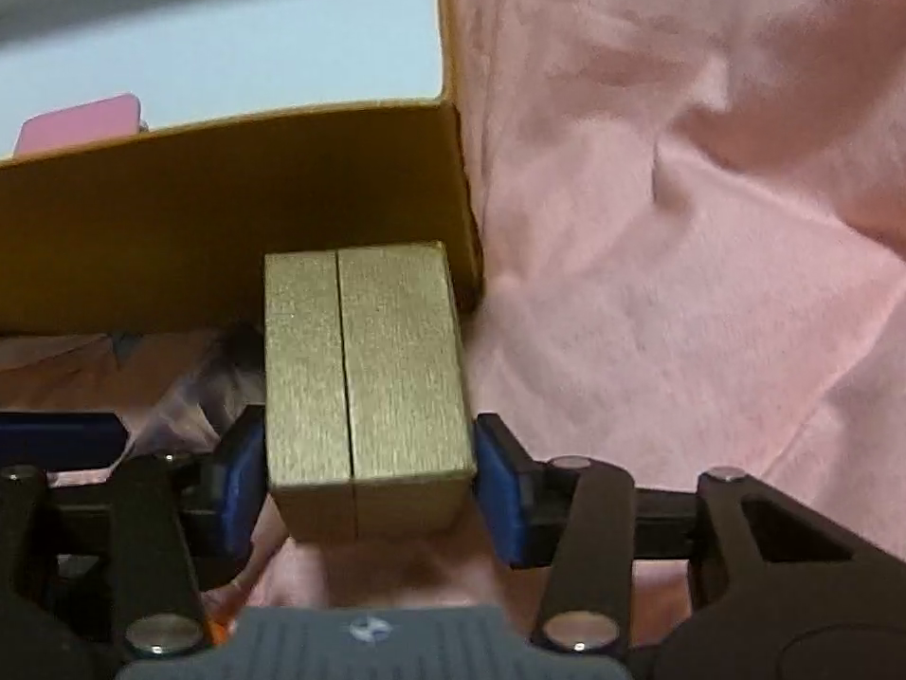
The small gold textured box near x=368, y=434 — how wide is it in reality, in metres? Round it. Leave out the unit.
0.04
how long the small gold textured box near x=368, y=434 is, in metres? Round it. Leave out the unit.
0.06
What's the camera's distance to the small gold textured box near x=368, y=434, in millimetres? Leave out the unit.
127
